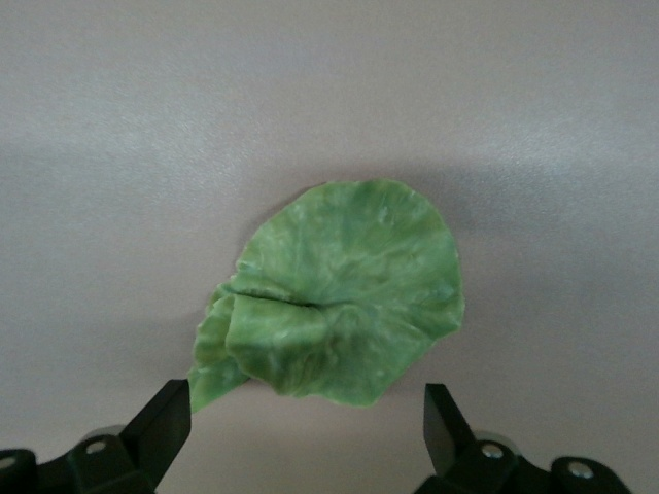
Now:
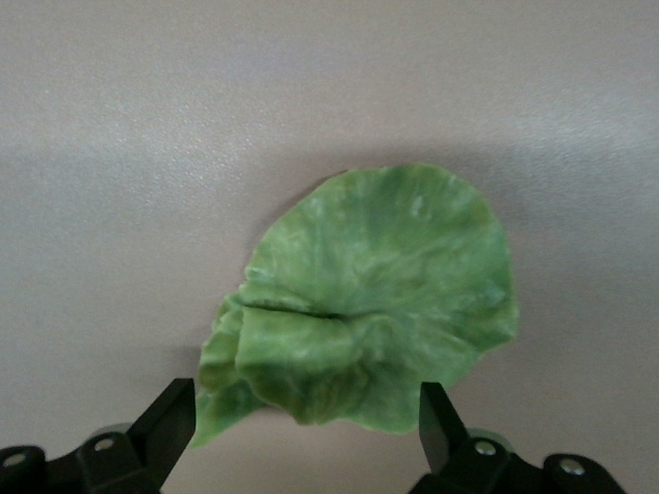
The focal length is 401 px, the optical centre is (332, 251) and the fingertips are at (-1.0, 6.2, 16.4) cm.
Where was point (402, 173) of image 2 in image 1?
[371, 187]
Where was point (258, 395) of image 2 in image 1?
[244, 370]
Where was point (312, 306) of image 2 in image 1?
[292, 295]
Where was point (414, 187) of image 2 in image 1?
[381, 199]
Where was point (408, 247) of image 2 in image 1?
[375, 248]
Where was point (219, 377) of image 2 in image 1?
[211, 354]
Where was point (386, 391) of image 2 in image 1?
[353, 370]
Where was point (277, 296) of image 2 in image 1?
[263, 286]
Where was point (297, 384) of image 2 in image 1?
[277, 361]
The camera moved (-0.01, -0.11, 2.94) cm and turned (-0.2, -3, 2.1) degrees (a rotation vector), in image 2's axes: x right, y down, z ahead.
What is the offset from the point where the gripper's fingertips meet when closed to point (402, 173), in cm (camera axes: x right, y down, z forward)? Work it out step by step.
In image 1: (371, 187)
Lens distortion: small
Without the rotation = (371, 187) rotated by (0.2, 3, -2.1) degrees = (390, 183)
Parallax in x = 390 - 402 = -12 px
Pixels from centre = 390 - 332 = 58 px
Depth = (focal length × move right - pixels from centre × move ahead) / parallax = (401 × (-0.01) - 58 × 2.94) / (-12) = (-4.01 - 170.52) / (-12) = -174.53 / (-12) = 14.5 cm
Right of the camera = (x - centre x) × depth / focal length = (402 - 332) × 14.5 / 401 = 2.5 cm
Down from the camera = (y - centre y) × depth / focal length = (173 - 251) × 14.5 / 401 = -2.8 cm
From the fingertips = (right, down, depth) - fingertips = (2.5, -2.8, 14.5) - (-1.0, 6.2, 16.4) = (3.5, -9.0, -1.9) cm
If I closed now, would that point be between the fingertips? no
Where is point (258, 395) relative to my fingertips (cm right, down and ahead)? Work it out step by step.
In image 1: (244, 370)
Lens distortion: small
Without the rotation = (244, 370) rotated by (0.2, 3, -2.1) degrees = (270, 370)
Parallax in y = 370 - 395 = -25 px
Pixels from centre = 370 - 251 = 119 px
Depth = (focal length × move down - pixels from centre × move ahead) / parallax = (401 × (-0.11) - 119 × 2.94) / (-25) = (-44.11 - 349.86) / (-25) = -393.97 / (-25) = 15.8 cm
Right of the camera = (x - centre x) × depth / focal length = (258 - 332) × 15.8 / 401 = -2.9 cm
Down from the camera = (y - centre y) × depth / focal length = (395 - 251) × 15.8 / 401 = 5.7 cm
From the fingertips = (right, down, depth) - fingertips = (-2.9, 5.7, 15.8) - (-1.0, 6.2, 16.4) = (-1.9, -0.5, -0.6) cm
If I closed now, would that point be between the fingertips? yes
